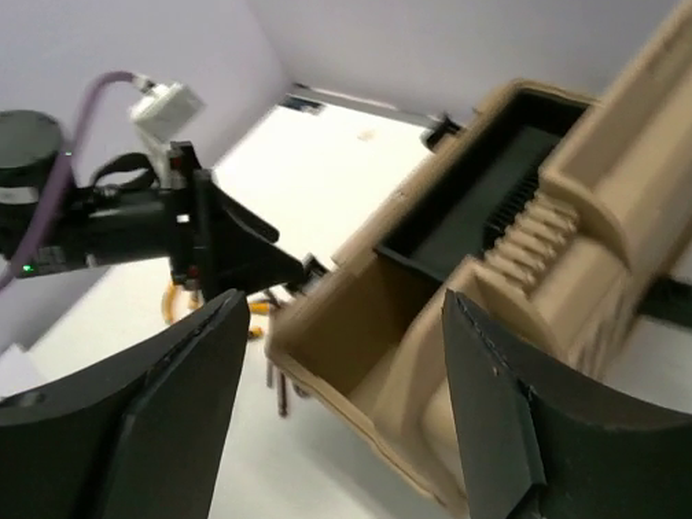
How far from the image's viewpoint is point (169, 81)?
0.997m

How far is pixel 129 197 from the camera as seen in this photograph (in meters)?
0.400

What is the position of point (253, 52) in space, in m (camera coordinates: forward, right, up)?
(1.098, -0.190, 0.425)

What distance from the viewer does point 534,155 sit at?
2.054ft

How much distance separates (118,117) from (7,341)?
1.430 ft

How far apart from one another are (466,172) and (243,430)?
423 millimetres

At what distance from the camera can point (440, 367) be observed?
0.219 metres

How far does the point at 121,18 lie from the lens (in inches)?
35.46

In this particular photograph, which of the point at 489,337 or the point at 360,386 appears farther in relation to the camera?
the point at 360,386

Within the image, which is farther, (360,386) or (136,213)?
(360,386)

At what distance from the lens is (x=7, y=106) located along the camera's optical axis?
2.732 feet

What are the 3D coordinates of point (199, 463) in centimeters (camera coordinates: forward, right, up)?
(10.9, -2.9, -4.0)

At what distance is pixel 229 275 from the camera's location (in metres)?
0.416

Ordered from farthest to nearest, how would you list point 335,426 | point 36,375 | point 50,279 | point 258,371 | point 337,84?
point 337,84 > point 50,279 > point 36,375 > point 258,371 > point 335,426

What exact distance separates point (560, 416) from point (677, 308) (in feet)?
0.885

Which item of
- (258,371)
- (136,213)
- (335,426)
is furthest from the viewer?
(258,371)

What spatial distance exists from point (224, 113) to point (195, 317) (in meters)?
1.053

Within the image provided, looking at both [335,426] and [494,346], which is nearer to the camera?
[494,346]

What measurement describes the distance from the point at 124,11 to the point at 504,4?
62.5 cm

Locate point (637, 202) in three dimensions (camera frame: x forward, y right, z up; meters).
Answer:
(0.228, 0.127, 0.025)

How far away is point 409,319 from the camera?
2.180ft

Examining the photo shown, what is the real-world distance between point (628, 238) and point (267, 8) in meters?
0.979

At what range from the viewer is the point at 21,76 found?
0.830m
